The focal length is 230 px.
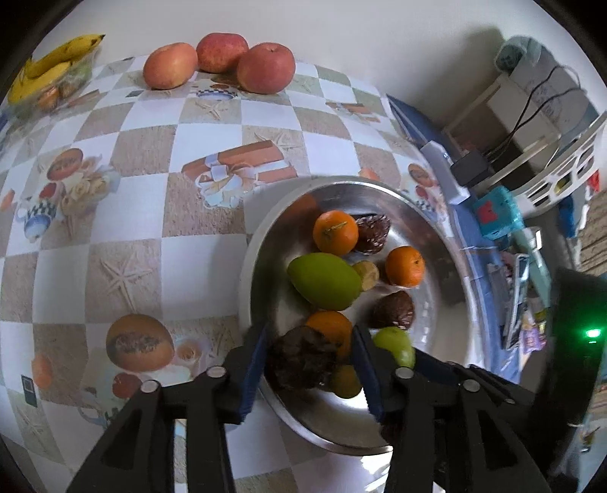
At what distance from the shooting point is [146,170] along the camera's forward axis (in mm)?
156

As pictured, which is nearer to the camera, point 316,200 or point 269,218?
point 269,218

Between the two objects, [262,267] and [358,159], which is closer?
[262,267]

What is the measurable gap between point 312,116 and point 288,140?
0.234ft

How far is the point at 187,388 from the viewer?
0.067 metres

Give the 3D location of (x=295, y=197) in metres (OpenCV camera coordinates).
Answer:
(-0.009, -0.051, 0.166)

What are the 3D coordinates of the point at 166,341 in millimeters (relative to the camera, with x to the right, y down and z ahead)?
(-94, 50, 130)

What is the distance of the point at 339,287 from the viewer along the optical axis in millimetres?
157

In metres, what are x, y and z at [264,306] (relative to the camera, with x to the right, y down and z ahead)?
(-0.029, 0.027, 0.153)

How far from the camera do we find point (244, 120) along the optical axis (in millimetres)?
207

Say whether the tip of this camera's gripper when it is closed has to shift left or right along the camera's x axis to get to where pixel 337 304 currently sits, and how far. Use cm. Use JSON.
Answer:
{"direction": "right", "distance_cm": 2.1}

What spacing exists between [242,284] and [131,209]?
0.390 ft

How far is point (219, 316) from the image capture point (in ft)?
0.494

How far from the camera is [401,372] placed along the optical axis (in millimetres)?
74

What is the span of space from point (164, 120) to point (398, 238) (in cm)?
28.2

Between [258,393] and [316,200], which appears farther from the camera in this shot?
[316,200]

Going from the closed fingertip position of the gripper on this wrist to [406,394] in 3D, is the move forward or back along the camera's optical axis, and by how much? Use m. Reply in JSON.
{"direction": "back", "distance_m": 0.067}

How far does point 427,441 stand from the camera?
0.138 feet

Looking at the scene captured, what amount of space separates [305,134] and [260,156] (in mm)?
67

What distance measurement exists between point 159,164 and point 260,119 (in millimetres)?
119

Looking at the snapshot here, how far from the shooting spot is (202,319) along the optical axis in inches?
5.72

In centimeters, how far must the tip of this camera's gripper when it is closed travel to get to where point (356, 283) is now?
5.3

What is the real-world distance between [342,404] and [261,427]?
6.6 cm

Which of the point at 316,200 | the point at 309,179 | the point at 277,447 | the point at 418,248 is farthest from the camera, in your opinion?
the point at 418,248

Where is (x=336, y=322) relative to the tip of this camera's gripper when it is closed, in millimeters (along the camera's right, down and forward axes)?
(20, 2, 20)

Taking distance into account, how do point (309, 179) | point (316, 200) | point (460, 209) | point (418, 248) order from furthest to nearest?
point (460, 209) > point (418, 248) > point (309, 179) > point (316, 200)

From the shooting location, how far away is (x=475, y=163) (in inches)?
10.72
